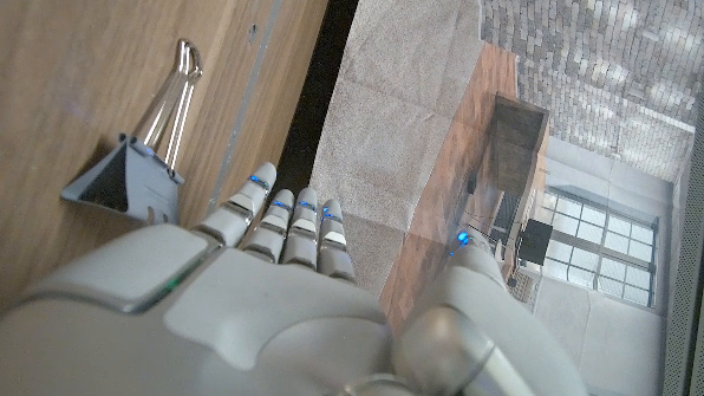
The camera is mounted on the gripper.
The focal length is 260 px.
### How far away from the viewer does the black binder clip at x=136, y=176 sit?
11.6 cm

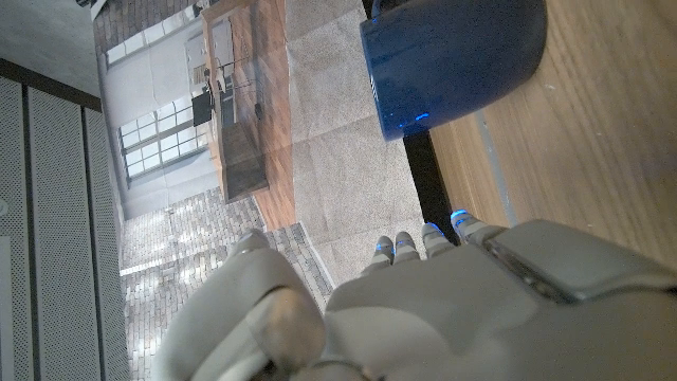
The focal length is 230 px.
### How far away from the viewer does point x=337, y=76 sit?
52.4 cm

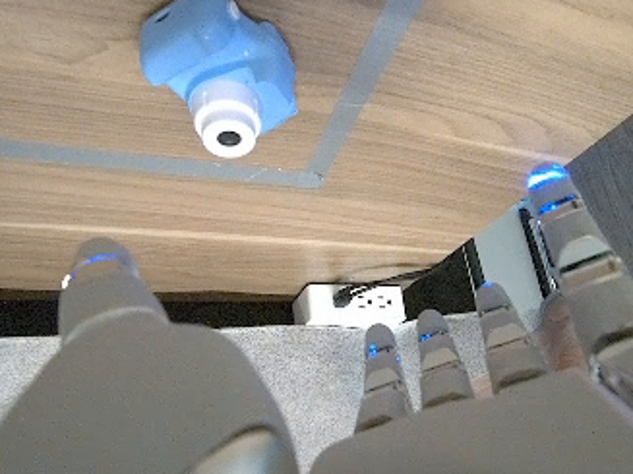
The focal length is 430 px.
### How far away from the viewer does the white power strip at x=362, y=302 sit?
55.6 cm

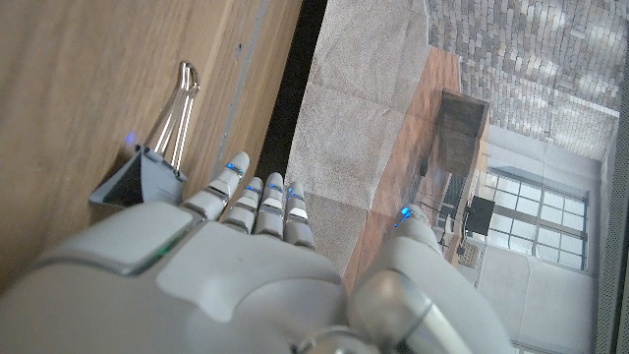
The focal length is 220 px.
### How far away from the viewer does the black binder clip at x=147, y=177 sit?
11.4 cm

